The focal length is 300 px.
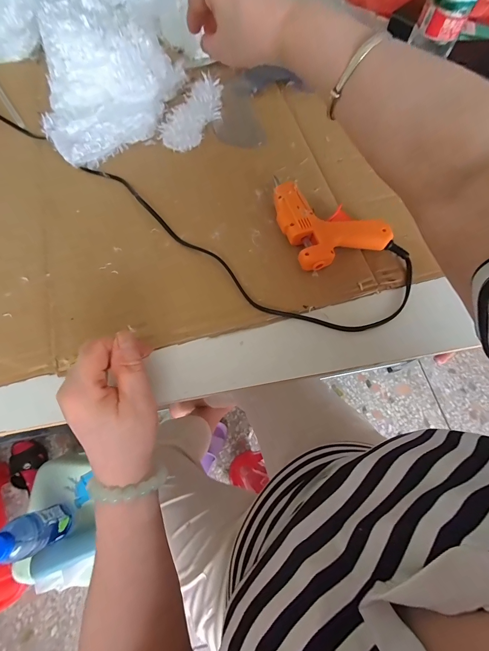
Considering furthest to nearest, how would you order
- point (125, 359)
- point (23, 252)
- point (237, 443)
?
point (237, 443), point (23, 252), point (125, 359)

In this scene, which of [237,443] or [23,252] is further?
[237,443]

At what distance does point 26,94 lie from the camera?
444mm

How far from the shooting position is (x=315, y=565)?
0.195m

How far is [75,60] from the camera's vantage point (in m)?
0.368

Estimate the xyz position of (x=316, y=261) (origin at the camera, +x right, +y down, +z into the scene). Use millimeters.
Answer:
(76, -68, 316)

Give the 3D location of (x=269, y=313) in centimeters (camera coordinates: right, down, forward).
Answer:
(2.7, -1.3, 31.6)

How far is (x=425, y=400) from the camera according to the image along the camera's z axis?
3.486ft

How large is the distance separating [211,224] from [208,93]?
0.215 metres

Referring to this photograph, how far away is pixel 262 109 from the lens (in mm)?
449

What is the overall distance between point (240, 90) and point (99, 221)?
0.307m

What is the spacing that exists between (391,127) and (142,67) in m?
0.338

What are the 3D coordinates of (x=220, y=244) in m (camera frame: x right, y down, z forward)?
(-0.027, -0.093, 0.341)

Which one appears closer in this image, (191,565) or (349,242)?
(349,242)

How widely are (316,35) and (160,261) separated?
23.8cm

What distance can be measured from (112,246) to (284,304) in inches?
8.02

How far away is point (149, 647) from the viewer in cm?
21.7

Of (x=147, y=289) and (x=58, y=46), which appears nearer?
(x=147, y=289)

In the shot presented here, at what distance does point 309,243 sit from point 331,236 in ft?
0.079

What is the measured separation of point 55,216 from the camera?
34.8cm

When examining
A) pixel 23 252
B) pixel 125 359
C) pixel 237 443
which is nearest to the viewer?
pixel 125 359

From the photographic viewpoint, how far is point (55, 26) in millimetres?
351

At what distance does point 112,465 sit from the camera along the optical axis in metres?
0.215
